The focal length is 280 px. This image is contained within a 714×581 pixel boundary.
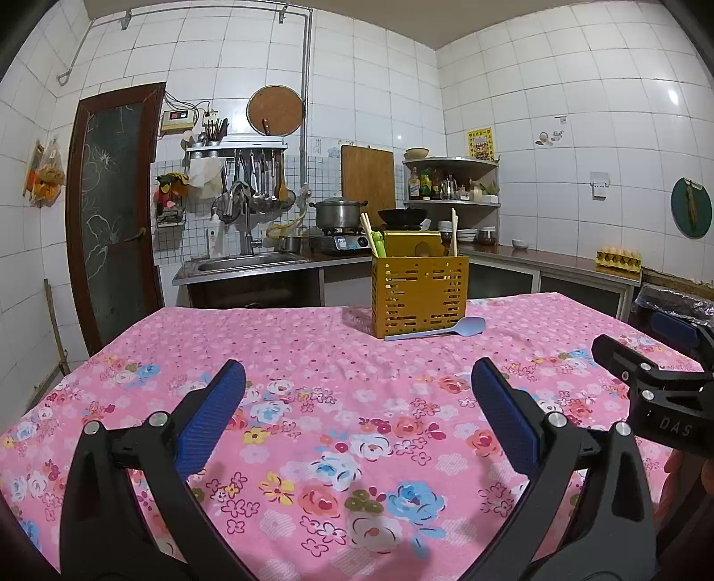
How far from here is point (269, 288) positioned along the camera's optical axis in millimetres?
1160

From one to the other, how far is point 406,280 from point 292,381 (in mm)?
225

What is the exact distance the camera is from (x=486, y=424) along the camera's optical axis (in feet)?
0.731

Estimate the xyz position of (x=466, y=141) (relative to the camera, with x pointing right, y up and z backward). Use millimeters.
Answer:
(944, 1235, -2018)

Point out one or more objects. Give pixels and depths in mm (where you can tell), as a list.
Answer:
- pale blue spoon [469, 326]: 435 mm
- sink [250, 261]
- yellow slotted utensil holder [419, 296]: 428 mm
- dark door [114, 214]
- green-handled utensil [378, 243]: 471 mm
- pink floral tablecloth [312, 429]: 233 mm

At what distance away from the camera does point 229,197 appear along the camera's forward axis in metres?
1.164

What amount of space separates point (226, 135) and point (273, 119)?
31.0 cm

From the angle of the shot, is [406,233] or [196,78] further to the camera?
[196,78]

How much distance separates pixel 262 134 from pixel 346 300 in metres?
1.111

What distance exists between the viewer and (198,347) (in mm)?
380

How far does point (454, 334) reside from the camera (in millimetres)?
441

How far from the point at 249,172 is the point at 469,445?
5.158 ft

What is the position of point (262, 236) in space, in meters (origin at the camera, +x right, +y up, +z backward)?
(-0.548, 0.280, -1.523)

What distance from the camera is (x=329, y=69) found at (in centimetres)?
153.3

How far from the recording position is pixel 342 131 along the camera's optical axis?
169.8 cm

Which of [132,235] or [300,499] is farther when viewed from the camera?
[132,235]

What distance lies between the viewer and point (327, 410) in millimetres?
264

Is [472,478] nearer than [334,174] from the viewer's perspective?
Yes
